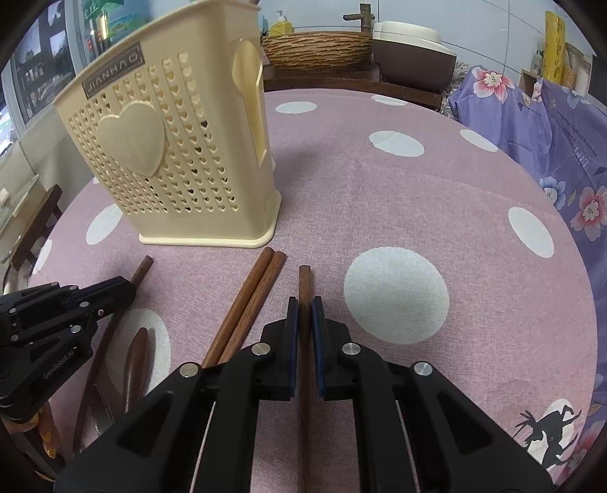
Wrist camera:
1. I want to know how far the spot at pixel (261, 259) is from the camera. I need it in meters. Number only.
0.151
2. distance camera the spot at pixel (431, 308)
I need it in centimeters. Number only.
12.5
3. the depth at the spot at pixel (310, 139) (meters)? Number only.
0.264
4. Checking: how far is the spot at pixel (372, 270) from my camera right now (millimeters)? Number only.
147
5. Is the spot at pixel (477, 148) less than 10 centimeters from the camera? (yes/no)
no
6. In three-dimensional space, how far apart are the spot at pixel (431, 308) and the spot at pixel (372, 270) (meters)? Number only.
0.047
